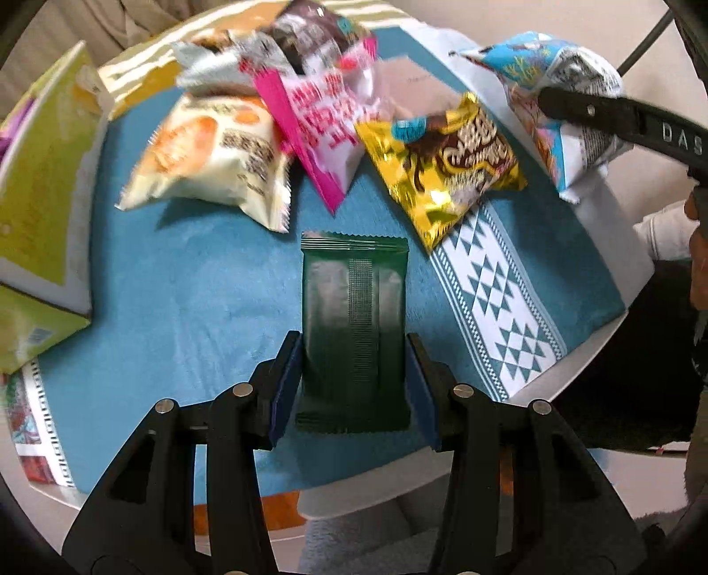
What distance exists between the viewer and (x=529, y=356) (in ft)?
0.496

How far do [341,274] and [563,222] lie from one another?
20.4 centimetres

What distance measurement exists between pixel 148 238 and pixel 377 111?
186 millimetres

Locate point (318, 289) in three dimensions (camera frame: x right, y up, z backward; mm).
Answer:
(-15, -7, -114)

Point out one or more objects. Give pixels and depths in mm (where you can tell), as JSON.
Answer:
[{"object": "teal cloth", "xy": [186, 283], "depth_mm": 156}, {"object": "dark green bar", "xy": [354, 310], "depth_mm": 110}, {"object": "lime box", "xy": [40, 177]}, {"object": "pink packet", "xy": [323, 128], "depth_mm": 149}, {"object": "gold packet", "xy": [447, 164], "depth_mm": 148}, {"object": "cream packet", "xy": [208, 155], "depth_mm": 126}]

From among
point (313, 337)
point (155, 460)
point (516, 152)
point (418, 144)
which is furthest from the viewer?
point (516, 152)

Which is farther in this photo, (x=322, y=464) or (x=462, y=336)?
(x=462, y=336)

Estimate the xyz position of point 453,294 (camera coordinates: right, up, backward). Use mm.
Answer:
(64, -15, -166)

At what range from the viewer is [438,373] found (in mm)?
83

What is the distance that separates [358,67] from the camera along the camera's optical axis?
0.147 meters

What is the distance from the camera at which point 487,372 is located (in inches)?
5.89

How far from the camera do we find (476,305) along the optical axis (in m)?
0.164

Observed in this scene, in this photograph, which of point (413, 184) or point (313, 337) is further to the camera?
point (413, 184)

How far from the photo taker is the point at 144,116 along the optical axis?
198mm

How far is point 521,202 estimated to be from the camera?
189 millimetres

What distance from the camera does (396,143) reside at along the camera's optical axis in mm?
146

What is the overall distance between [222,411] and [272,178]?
0.421 ft

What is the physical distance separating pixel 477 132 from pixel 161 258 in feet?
0.745
